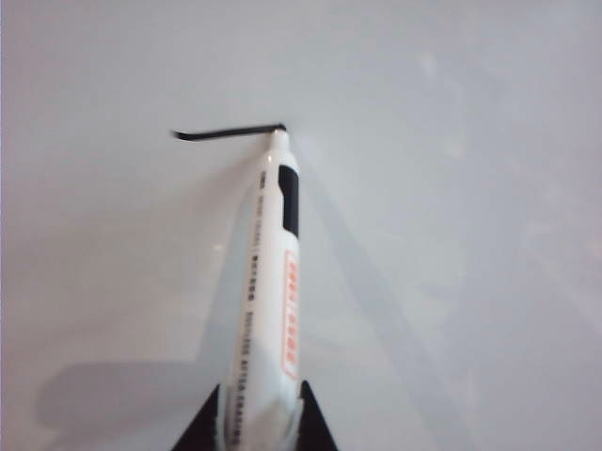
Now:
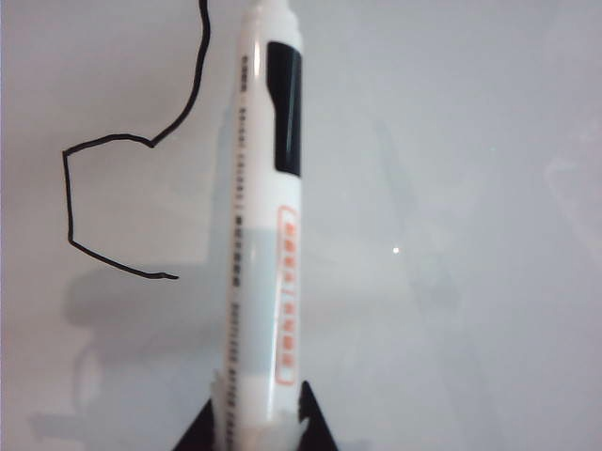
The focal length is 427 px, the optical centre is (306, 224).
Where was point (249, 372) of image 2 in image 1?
moved
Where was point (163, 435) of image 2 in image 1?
out of view
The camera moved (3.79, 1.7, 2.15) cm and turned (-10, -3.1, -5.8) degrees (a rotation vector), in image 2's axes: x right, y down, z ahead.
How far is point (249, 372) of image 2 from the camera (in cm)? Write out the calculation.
In image 1: it moved, so can't triangulate
Estimated depth ≈ 8.4 cm
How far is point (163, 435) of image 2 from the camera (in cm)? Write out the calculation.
In image 1: out of view, so can't triangulate
Estimated depth ≈ 27.0 cm
